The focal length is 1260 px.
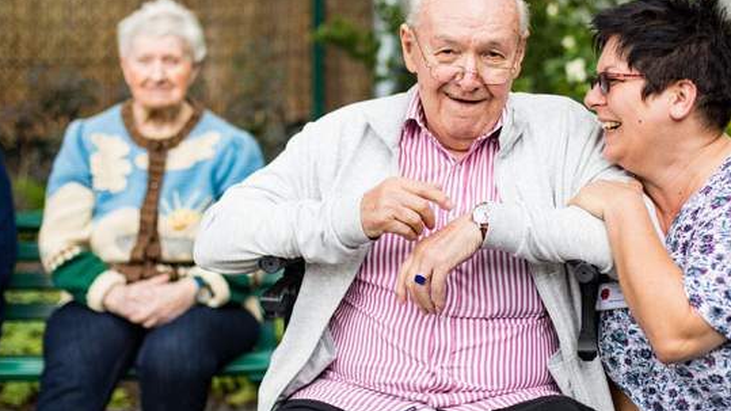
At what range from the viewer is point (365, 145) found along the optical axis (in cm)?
325

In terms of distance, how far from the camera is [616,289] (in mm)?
2921

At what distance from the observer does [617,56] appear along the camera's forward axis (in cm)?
286

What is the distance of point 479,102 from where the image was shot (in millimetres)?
3106

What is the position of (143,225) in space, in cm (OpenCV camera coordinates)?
(-72, 7, 412)

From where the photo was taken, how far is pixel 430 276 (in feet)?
9.16

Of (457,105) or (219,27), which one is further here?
(219,27)

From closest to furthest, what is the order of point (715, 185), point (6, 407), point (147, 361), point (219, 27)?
point (715, 185)
point (147, 361)
point (6, 407)
point (219, 27)

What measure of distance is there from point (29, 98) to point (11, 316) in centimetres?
482

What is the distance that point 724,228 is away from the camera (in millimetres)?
2627

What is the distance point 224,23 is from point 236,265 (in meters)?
6.30

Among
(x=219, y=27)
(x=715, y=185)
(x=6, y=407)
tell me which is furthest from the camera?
(x=219, y=27)

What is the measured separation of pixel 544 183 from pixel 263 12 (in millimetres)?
6191

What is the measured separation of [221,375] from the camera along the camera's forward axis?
4030 millimetres

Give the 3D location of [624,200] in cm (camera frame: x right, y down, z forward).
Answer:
(59, -1, 284)

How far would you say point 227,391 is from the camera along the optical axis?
588 cm

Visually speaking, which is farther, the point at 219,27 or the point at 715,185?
the point at 219,27

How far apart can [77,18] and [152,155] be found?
553cm

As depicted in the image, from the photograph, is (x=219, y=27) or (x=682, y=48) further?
(x=219, y=27)

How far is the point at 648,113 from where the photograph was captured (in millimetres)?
2820

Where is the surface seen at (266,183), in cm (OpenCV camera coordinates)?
(-25, -6, 322)

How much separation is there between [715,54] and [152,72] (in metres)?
2.07

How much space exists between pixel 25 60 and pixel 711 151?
743 centimetres
